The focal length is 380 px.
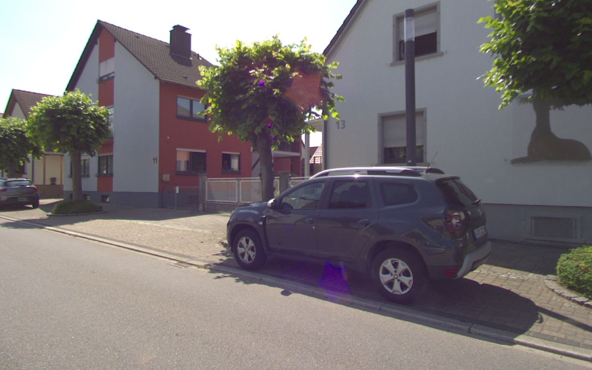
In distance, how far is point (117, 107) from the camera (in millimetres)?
20681

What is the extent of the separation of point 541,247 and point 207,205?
39.1 feet

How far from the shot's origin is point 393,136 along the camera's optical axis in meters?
10.9

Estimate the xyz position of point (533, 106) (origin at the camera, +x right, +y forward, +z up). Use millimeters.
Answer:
(5289, 8852, 1707)

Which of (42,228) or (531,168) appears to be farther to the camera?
(42,228)

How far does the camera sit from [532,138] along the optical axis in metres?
9.18

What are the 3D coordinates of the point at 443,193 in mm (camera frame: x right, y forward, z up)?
(1753, 4694, -91)

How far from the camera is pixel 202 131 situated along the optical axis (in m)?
20.1

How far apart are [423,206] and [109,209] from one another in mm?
16901

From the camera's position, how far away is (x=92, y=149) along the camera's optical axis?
644 inches

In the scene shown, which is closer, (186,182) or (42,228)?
(42,228)

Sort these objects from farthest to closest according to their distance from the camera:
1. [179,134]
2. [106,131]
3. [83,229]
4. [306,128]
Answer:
[179,134], [106,131], [83,229], [306,128]

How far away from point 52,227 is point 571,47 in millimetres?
13475

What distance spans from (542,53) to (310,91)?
15.9 feet

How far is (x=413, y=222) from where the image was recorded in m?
4.74

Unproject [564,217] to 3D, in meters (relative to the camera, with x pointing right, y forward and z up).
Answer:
(5.60, 8.42, -0.64)

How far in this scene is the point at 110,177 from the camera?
69.0 ft

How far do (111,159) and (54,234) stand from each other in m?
12.7

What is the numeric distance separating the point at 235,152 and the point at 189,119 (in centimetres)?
354

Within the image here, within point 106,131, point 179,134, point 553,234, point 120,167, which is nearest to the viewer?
point 553,234

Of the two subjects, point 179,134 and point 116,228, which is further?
point 179,134

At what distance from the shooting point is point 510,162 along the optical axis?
8.96m

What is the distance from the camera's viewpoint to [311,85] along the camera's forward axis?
8.79 m
